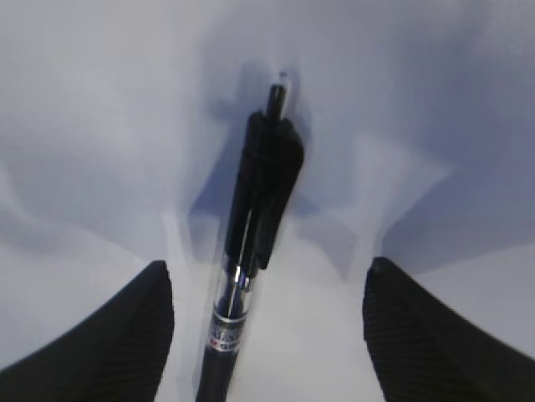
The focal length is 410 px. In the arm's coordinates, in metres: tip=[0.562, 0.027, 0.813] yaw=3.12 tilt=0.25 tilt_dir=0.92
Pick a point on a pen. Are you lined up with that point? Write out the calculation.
Pen: pixel (255, 227)
Going straight down, the gripper lands at: (265, 265)
Gap right in the image ≈ -0.003 m
Gap up in the image ≈ 0.015 m
Image right, in the arm's axes = (cos(yaw), sin(yaw)) = (cos(3.12), sin(3.12)) = (-1.000, 0.022)
Image up, in the arm's axes = (-sin(yaw), cos(yaw)) = (-0.022, -1.000)
Move = gap right · image right + gap up · image up = -0.003 · (-1.000, 0.022) + 0.015 · (-0.022, -1.000) = (0.003, -0.015) m
Target = tip + move = (0.562, 0.027) + (0.003, -0.015) = (0.565, 0.012) m
Distance to move = √(0.003² + (-0.015)²) = 0.015 m
Lined up (within 0.02 m)? 0.015 < 0.02, so yes
